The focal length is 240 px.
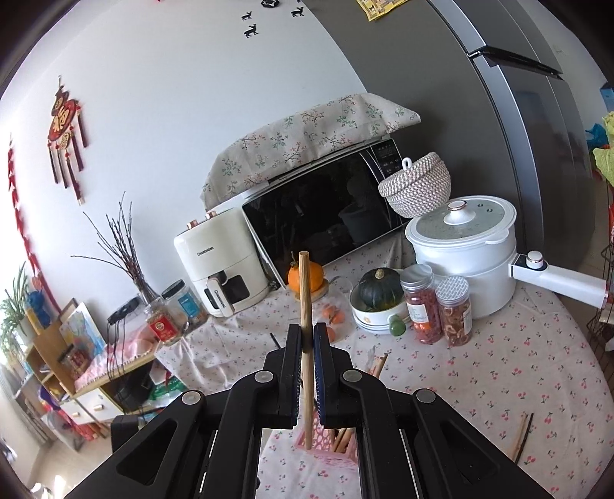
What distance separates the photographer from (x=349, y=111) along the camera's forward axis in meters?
0.491

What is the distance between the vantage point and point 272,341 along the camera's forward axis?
27.58 inches

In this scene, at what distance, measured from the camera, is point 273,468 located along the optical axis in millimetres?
291

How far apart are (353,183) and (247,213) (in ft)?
0.914

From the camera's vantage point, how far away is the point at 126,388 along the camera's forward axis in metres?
0.714

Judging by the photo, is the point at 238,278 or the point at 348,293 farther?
the point at 238,278

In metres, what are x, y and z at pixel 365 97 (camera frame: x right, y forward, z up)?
(0.146, 0.482, 0.449)

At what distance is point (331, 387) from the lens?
0.071m

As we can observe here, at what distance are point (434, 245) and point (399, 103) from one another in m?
0.622

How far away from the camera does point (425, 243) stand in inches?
14.35

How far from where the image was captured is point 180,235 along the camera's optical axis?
61.2 cm

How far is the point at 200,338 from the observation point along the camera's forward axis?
0.671 meters

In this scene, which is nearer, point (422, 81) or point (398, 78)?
point (422, 81)

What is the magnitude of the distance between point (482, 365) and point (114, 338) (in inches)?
50.43

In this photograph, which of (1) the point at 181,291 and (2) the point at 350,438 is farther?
(1) the point at 181,291

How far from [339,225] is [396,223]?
0.556 feet

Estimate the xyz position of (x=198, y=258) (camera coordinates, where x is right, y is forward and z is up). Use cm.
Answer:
(-31.6, 62.2, 3.5)
